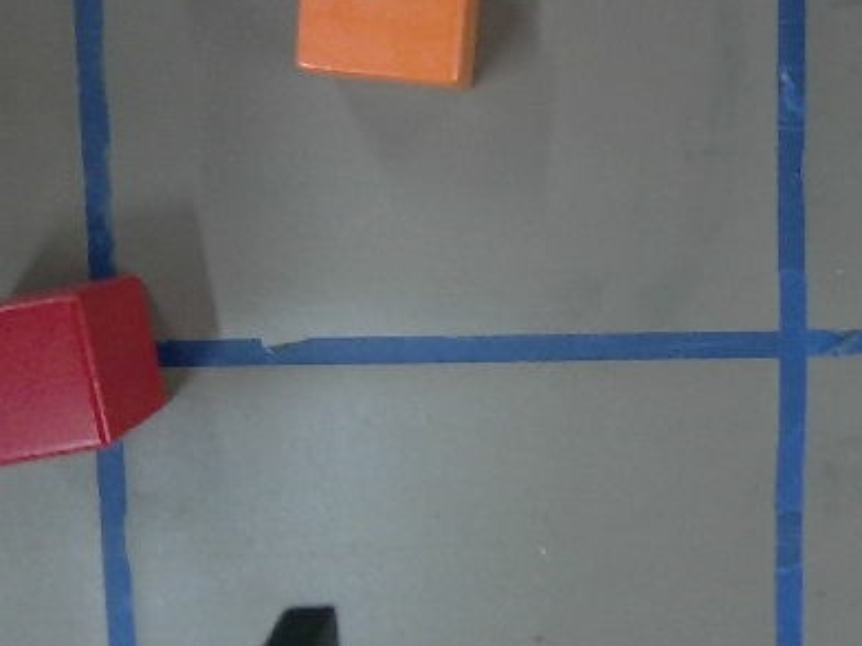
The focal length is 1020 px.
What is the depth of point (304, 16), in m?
0.305
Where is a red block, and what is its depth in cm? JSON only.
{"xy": [47, 374], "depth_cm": 31.5}
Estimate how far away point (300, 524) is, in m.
0.373
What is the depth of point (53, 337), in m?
0.314
